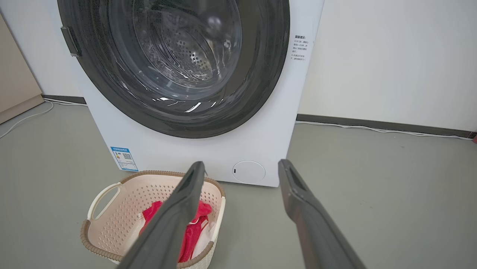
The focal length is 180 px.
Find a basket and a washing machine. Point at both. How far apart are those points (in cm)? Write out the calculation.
Basket: at (110, 232), depth: about 46.2 cm
Washing machine: at (191, 69), depth: about 48.8 cm
Offset in the image plane: about 47.1 cm
Depth offset = 48.8 - 46.2 = 2.6 cm
Straight-line distance = sqrt(offset in the image plane^2 + depth offset^2) = sqrt(47.1^2 + 2.6^2) = 47.2 cm
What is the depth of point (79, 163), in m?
0.788
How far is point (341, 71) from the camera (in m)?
1.021
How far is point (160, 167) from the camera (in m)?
0.689
